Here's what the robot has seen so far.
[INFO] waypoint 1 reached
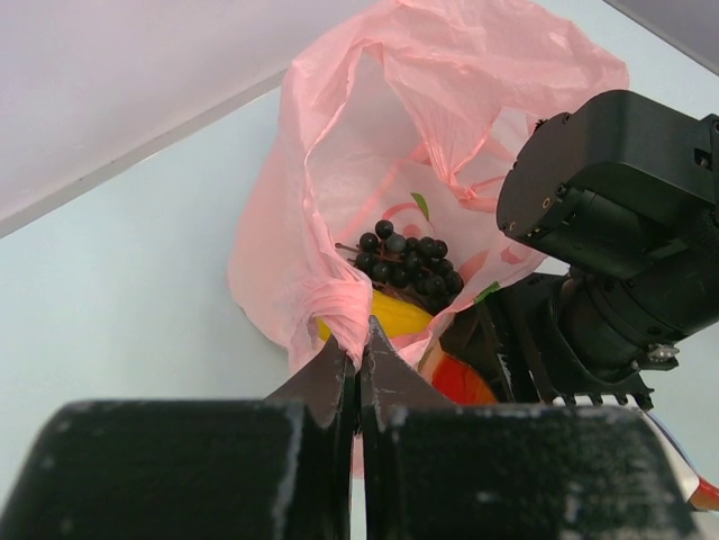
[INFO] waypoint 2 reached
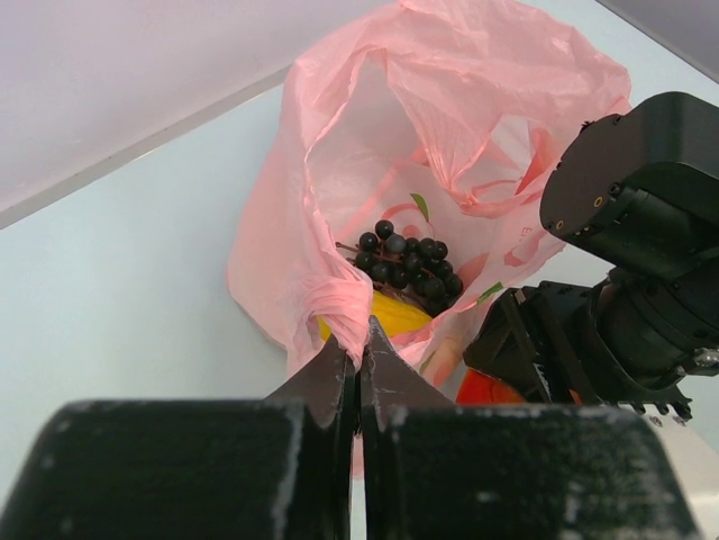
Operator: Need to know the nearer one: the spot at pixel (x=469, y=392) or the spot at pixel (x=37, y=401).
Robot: The spot at pixel (x=469, y=392)
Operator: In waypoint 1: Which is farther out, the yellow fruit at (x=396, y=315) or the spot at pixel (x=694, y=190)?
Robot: The yellow fruit at (x=396, y=315)
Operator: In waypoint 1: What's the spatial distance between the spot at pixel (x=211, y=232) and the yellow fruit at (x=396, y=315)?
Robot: Roughly 21.0 centimetres
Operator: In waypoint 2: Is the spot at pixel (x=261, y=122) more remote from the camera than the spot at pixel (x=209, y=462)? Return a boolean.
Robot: True
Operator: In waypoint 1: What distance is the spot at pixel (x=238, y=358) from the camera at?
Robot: Roughly 39.1 centimetres
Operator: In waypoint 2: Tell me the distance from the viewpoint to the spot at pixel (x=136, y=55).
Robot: Roughly 44.2 centimetres
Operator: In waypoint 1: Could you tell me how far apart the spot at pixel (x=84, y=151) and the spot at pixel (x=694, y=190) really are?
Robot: Roughly 54.7 centimetres
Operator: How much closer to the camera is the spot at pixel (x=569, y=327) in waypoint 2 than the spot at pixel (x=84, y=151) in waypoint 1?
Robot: 24.4 centimetres
